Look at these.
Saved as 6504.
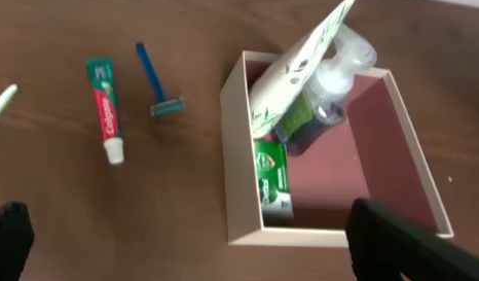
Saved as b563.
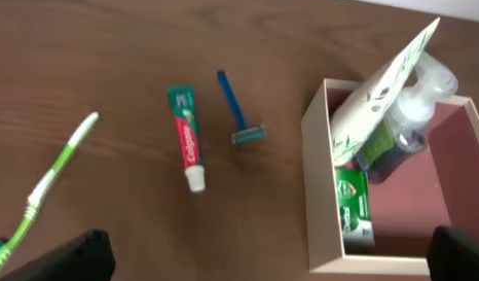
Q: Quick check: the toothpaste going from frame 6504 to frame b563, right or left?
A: Right
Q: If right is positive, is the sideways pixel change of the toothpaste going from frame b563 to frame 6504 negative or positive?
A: Negative
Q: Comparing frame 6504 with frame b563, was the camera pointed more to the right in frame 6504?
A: Yes
